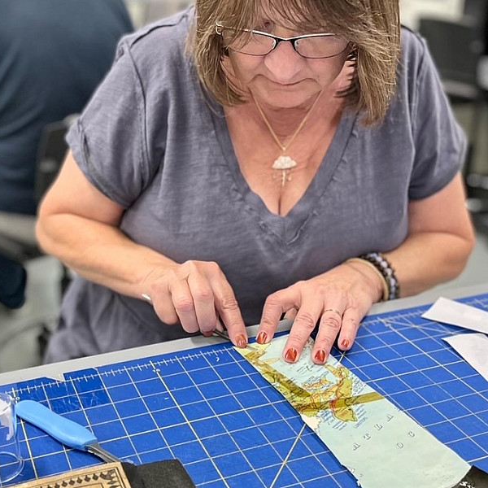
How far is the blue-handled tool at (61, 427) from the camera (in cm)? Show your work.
Opposite edges: (15, 404), (120, 460)
Actual span parallel to the image plane ≈ 12.7 cm
Span in pixels = √((120 - 15)² + (460 - 404)²) = 119 px
Focal length ≈ 720 px
Depth = focal length · actual span / span in pixels = 720 · 12.7 / 119 = 76.8 cm
